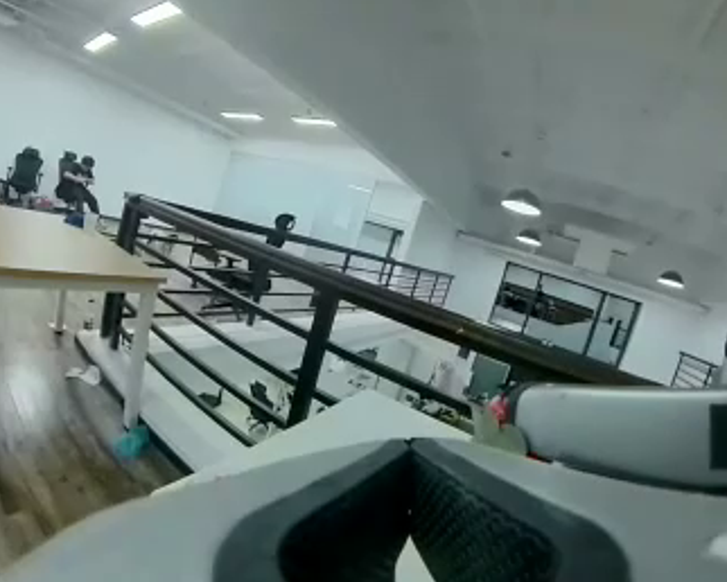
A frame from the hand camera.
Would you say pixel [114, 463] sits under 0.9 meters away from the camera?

No.

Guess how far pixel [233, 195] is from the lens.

The distance between the camera and pixel [233, 195] comes out to 6.69 meters.

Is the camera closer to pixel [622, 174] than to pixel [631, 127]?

No.

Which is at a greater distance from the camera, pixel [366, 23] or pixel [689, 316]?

Out of pixel [366, 23] and pixel [689, 316], the one further from the camera is pixel [689, 316].

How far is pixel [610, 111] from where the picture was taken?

From the lens, pixel [610, 111] is about 3.24 meters away.

